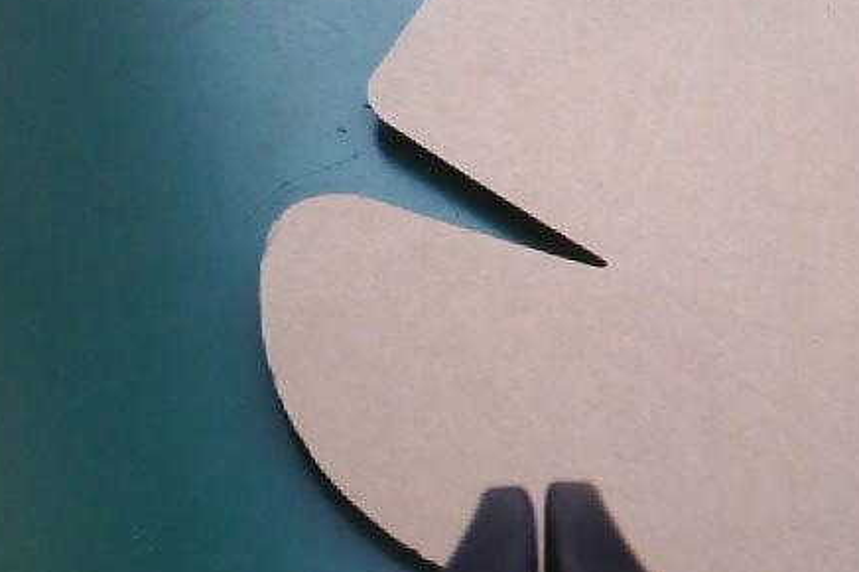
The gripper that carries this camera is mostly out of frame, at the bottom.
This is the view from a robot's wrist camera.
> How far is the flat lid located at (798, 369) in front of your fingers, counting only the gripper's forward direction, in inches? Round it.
around 5in
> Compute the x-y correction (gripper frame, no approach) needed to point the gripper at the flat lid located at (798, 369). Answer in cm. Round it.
7cm to the right, 3cm down
